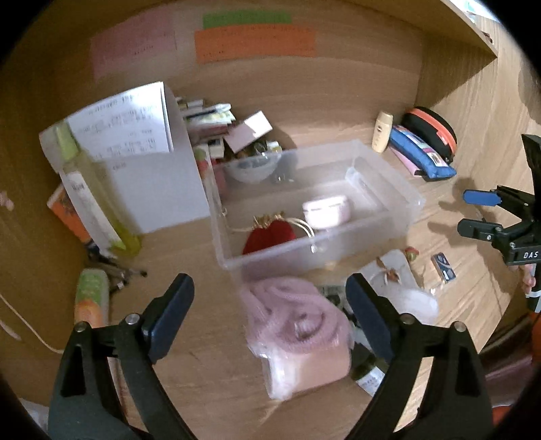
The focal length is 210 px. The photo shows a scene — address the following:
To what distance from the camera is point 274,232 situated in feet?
0.821

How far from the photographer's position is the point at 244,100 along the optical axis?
318 millimetres

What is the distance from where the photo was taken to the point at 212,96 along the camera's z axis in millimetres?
296

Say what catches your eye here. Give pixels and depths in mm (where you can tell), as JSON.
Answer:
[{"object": "bagged pink cable coil", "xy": [298, 325]}, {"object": "red velvet pouch", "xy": [271, 235], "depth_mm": 251}, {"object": "round pink case", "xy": [326, 211], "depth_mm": 237}]

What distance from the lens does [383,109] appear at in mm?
398

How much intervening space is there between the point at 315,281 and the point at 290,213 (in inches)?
4.40

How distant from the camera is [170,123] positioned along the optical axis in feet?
0.626

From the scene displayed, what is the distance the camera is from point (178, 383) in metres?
0.150

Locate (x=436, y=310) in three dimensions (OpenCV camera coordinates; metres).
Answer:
(0.134, 0.074, 0.116)

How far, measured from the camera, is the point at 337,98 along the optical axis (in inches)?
14.09

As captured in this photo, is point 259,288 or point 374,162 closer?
point 259,288

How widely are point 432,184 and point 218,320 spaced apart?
0.482 meters

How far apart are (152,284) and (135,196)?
12.2cm

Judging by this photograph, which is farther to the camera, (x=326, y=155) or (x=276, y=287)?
(x=326, y=155)

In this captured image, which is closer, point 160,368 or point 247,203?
point 160,368

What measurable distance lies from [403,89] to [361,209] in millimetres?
362

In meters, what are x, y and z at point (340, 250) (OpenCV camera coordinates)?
(0.082, 0.037, 0.233)

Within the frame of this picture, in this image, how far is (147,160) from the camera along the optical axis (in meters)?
0.220
